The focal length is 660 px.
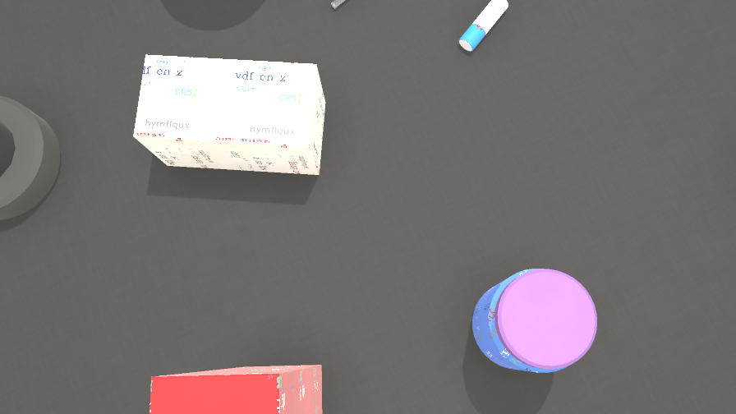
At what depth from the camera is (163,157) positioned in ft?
1.672

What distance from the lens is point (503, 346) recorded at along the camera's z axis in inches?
16.21

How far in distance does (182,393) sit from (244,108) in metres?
0.227

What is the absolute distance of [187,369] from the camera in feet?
1.642

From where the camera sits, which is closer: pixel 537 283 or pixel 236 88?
pixel 537 283

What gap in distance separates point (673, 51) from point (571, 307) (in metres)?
0.271

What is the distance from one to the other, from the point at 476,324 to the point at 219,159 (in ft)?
0.744

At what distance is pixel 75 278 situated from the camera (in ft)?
1.697

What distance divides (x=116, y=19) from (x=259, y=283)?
260 mm

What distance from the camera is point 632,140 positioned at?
20.87 inches

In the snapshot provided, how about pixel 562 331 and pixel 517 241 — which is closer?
pixel 562 331

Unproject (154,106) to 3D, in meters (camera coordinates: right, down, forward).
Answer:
(-0.149, -0.071, 0.465)

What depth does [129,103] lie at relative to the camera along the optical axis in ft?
1.795

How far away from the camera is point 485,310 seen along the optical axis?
0.439 metres

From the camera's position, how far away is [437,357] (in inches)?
19.59

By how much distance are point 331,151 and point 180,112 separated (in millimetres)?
126

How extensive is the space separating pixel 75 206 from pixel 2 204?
52mm

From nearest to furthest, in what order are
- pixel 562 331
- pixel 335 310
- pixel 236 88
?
pixel 562 331
pixel 236 88
pixel 335 310

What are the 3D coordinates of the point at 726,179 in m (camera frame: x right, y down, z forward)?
(0.282, -0.022, 0.521)

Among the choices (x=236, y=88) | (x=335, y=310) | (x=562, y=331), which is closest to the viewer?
(x=562, y=331)

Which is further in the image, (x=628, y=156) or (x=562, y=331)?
(x=628, y=156)

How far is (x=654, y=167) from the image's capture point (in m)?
0.525

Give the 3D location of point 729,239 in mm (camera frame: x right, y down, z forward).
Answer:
(278, 25, 511)
